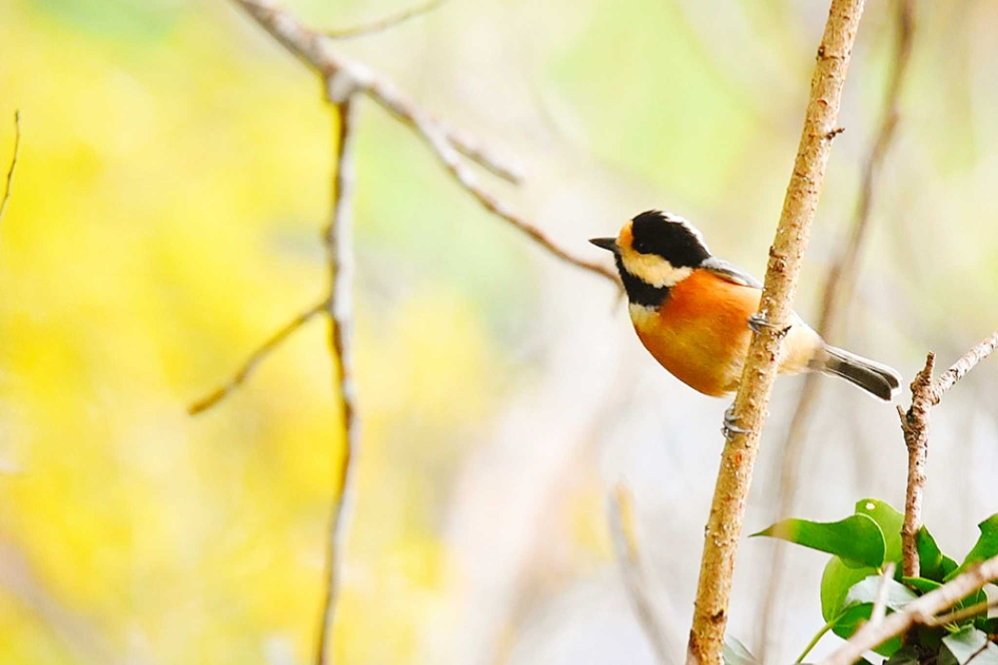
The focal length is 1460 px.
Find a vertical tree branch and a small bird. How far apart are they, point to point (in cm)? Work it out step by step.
Vertical tree branch: pixel (915, 464), depth ≈ 47.0 cm
Small bird: pixel (713, 312), depth ≈ 58.8 cm
Gap across the image ≈ 6.9 cm
Depth gap = 58.8 - 47.0 = 11.8 cm
Total distance = √(gap across the image² + depth gap²) = √(6.9² + 11.8²) = 13.7 cm
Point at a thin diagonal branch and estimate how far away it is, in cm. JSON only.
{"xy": [483, 196], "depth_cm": 64.3}
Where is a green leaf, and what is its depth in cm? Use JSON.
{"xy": [835, 538], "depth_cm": 45.7}
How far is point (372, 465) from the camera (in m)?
0.801
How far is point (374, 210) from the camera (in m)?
0.823
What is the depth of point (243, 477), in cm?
75.2
